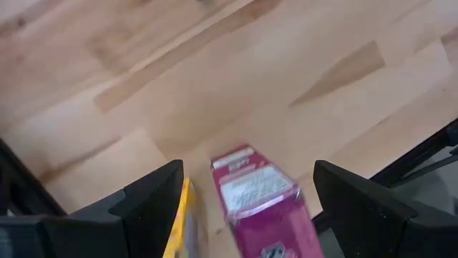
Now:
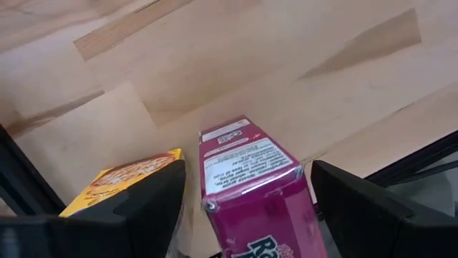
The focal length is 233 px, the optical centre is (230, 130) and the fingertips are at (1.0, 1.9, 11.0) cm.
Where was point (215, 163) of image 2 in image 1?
[230, 188]
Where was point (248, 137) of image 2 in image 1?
[255, 163]
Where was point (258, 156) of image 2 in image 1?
[265, 182]
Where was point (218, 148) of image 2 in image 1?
[230, 175]
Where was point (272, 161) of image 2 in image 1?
[276, 185]
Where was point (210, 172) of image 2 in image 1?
[228, 195]
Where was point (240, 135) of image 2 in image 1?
[248, 163]
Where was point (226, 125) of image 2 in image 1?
[234, 152]
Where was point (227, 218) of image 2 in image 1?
[245, 231]
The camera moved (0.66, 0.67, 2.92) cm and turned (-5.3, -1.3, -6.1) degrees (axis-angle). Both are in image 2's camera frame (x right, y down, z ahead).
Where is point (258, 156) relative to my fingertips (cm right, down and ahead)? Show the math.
Same point in image 1: (265, 182)
Lens distortion: small
Without the rotation = (265, 182) rotated by (5.3, 1.3, 6.1) degrees = (265, 164)
Parallax in y = 164 - 156 = 8 px, too small to triangulate
Depth by eye ~ 11.2 cm
Right of the camera = (x - centre x) * depth / focal length = (258 - 230) * 11.2 / 233 = 1.3 cm
Down from the camera = (y - centre y) * depth / focal length = (156 - 130) * 11.2 / 233 = 1.2 cm
Offset = (right, down, depth) - fingertips = (1.3, 1.2, 11.2) - (1.0, 1.9, 11.0) = (0.3, -0.7, 0.2) cm
Would closing now pinch that exact spot? yes
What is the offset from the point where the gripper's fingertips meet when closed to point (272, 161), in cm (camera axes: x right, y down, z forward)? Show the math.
Same point in image 1: (276, 185)
Lens distortion: small
Without the rotation = (276, 185) rotated by (5.3, 1.3, 6.1) degrees = (276, 168)
Parallax in y = 168 - 161 = 7 px, too small to triangulate
Depth by eye ~ 10.3 cm
Right of the camera = (x - centre x) * depth / focal length = (272 - 230) * 10.3 / 233 = 1.9 cm
Down from the camera = (y - centre y) * depth / focal length = (161 - 130) * 10.3 / 233 = 1.4 cm
Offset = (right, down, depth) - fingertips = (1.9, 1.4, 10.3) - (1.0, 1.9, 11.0) = (0.9, -0.5, -0.7) cm
Would closing now pinch that exact spot? yes
